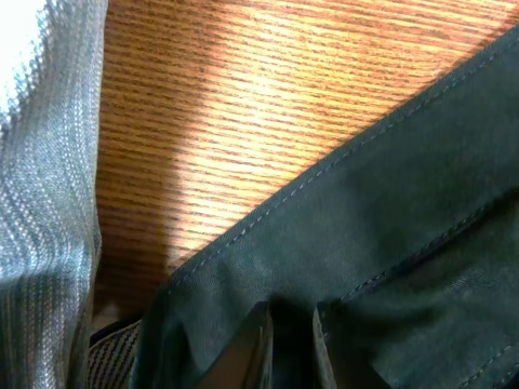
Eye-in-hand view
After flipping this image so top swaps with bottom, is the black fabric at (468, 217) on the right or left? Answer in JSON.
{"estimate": "right"}
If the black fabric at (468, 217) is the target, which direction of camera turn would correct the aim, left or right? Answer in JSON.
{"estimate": "right"}
